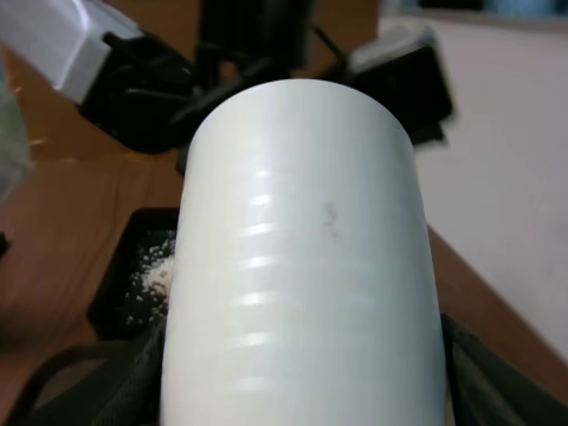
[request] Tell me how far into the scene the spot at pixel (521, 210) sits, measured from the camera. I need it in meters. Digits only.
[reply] 0.53
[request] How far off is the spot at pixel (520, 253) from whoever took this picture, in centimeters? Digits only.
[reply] 54
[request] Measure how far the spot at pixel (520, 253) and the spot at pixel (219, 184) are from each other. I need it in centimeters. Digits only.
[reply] 58
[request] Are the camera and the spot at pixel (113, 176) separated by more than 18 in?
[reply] Yes
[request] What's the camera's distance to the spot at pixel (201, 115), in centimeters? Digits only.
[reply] 19
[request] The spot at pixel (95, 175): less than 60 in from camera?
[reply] Yes
